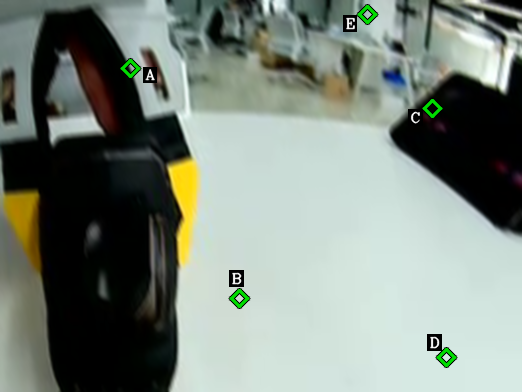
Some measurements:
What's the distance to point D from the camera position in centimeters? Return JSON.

{"estimate_cm": 19.3}

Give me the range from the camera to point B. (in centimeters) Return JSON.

{"estimate_cm": 20.5}

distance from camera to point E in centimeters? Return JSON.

{"estimate_cm": 512.4}

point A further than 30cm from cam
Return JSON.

{"estimate": false}

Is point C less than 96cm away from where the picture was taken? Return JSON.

{"estimate": true}

